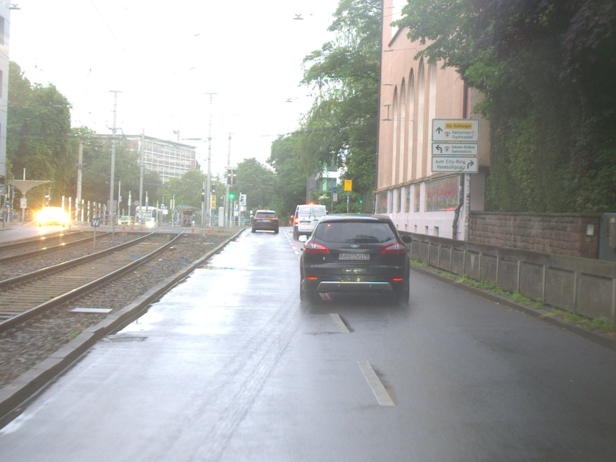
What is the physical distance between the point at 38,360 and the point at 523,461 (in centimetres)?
570

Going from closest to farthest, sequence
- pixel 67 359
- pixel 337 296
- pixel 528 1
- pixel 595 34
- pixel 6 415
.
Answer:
pixel 6 415
pixel 67 359
pixel 337 296
pixel 595 34
pixel 528 1

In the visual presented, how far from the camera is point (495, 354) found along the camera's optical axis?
1433 centimetres

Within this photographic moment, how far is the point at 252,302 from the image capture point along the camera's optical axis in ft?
69.4

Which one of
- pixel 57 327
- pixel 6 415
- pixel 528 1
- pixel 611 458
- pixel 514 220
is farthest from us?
pixel 514 220

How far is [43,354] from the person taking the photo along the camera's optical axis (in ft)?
43.0

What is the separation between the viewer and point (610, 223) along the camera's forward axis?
26.8 meters

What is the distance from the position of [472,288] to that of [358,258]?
5.92 meters

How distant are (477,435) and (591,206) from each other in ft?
68.1

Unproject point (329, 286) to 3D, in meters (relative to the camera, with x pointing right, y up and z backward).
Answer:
(0.34, -0.87, -21.13)

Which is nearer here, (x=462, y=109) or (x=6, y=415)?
(x=6, y=415)

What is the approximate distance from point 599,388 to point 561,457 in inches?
134

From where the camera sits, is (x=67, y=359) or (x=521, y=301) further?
(x=521, y=301)

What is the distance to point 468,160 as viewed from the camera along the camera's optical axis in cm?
4098

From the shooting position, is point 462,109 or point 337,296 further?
point 462,109

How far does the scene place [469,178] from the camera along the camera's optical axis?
44.9m

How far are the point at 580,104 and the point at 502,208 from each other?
41.4 ft

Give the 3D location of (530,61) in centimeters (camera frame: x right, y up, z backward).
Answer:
(549, 416, -3331)

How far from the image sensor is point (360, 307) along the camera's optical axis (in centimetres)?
2094

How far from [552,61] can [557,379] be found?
20.0 metres

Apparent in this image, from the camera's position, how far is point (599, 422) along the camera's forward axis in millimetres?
9964

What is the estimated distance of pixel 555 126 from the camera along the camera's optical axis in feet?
105

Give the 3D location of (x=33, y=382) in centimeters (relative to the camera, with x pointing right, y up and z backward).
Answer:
(-219, -120, -1074)
